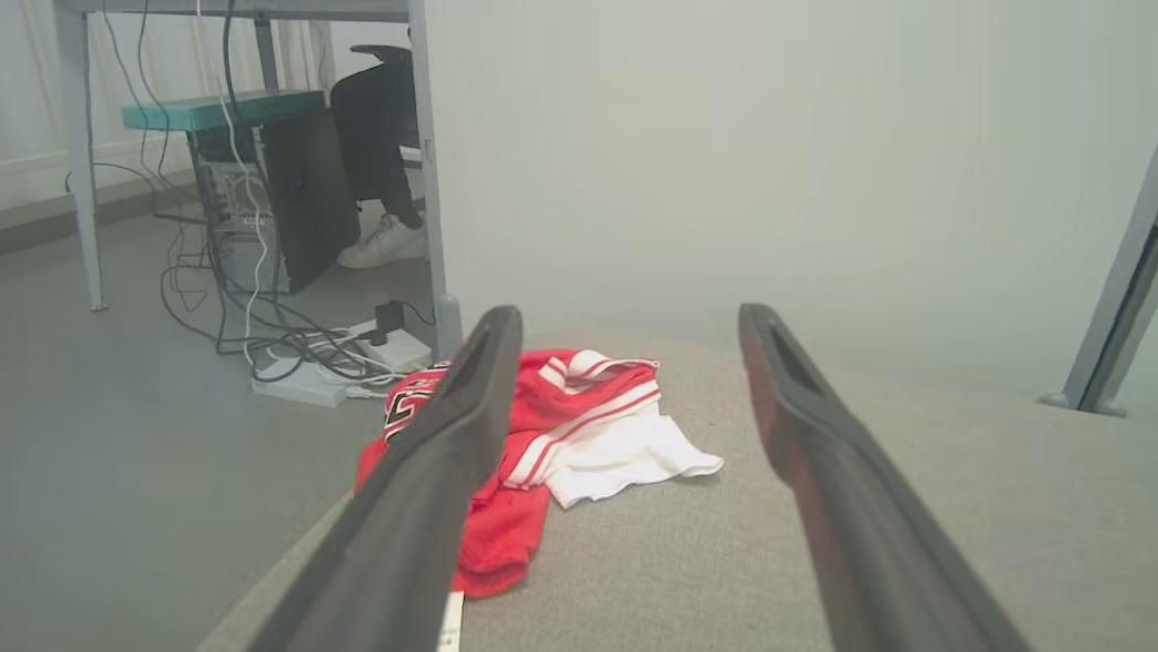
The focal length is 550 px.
Input: Across, is the computer tower near column 295, row 176 bigger than 99 centimetres?
Output: No
Input: Tell me the distance from the camera to the red garment near column 581, row 387. Answer in centimetres.
Output: 40.8 centimetres
Input: In this picture, how far from the camera is the computer tower near column 295, row 176, in centimetres?
Output: 148.3 centimetres
